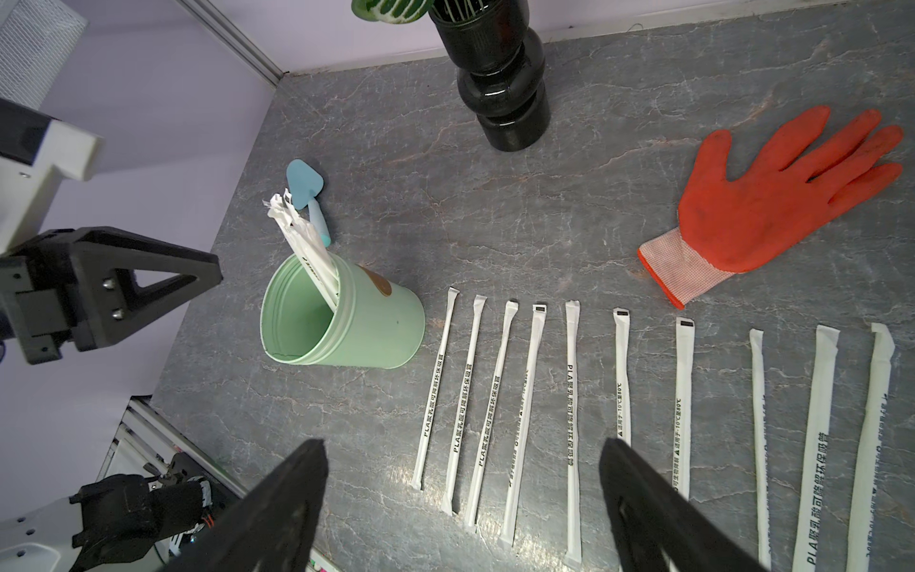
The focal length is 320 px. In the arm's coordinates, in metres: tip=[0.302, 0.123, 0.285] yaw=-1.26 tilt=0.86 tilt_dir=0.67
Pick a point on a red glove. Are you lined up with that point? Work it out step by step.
Red glove: pixel (745, 219)
Where the gripper would land if it went straight down: (560, 412)
Error right in the image: about 0.184 m
Error up in the image: about 0.163 m
Image right, in the arm's axes = (cos(yaw), sin(yaw)) = (cos(-1.26), sin(-1.26)) = (0.306, -0.952)
Image up, in the arm's axes = (-sin(yaw), cos(yaw)) = (0.952, 0.306)
Move = error right * image right + error up * image up = 0.184 * (0.306, -0.952) + 0.163 * (0.952, 0.306) = (0.211, -0.125) m
Target = tip + move = (0.302, 0.123) + (0.211, -0.125) = (0.513, -0.002) m
Distance to move = sqrt(0.211^2 + (-0.125)^2) = 0.245 m
Lined up (within 0.02 m)? 0.245 >= 0.02, so no
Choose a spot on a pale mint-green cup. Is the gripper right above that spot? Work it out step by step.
Pale mint-green cup: pixel (373, 332)
Where the gripper would land if it went straight down: (560, 412)
Error right in the image: about -0.170 m
Error up in the image: about 0.072 m
Image right, in the arm's axes = (cos(yaw), sin(yaw)) = (cos(-1.26), sin(-1.26)) = (0.306, -0.952)
Image up, in the arm's axes = (-sin(yaw), cos(yaw)) = (0.952, 0.306)
Move = error right * image right + error up * image up = -0.170 * (0.306, -0.952) + 0.072 * (0.952, 0.306) = (0.017, 0.184) m
Target = tip + move = (0.302, 0.123) + (0.017, 0.184) = (0.319, 0.307) m
Distance to move = sqrt(0.017^2 + 0.184^2) = 0.185 m
Lined up (within 0.02 m)? 0.185 >= 0.02, so no
